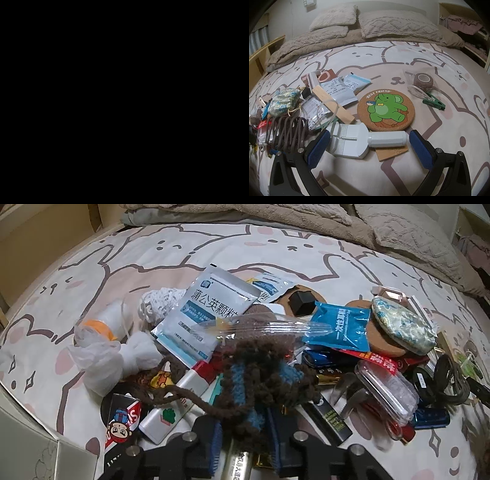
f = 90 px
the round cork elephant coaster @ [386, 110] z-depth = 14.4 cm
measured depth of point [415, 56] = 30.4 cm
point [325, 104] z-depth = 14.0 cm
point [434, 115] or point [379, 182] in front = point [379, 182]
camera range to point [437, 71] = 23.3 cm
sensor-to-point [379, 82] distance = 20.5 cm
point [390, 123] distance to camera = 12.6 cm
dist the round cork elephant coaster @ [386, 110] to point [379, 182] = 10.5 cm
